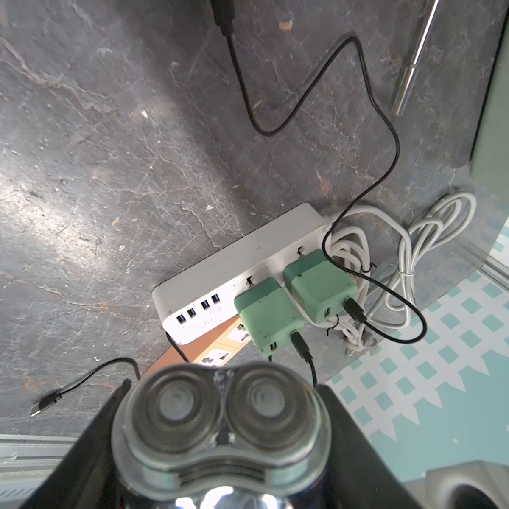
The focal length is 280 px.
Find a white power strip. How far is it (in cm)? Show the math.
Pixel: (193, 299)
Edge pixels: (161, 320), (329, 225)
Span in pixels = sqrt((329 - 161)^2 + (320 - 225)^2) = 193 px
True span: about 15.3 cm
Depth = focal length * true span / span in pixels = 280 * 15.3 / 193 = 22.2 cm
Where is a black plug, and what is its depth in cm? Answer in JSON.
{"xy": [227, 22], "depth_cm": 12.8}
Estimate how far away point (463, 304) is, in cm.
70.6
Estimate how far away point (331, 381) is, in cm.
74.7
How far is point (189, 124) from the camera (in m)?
0.166
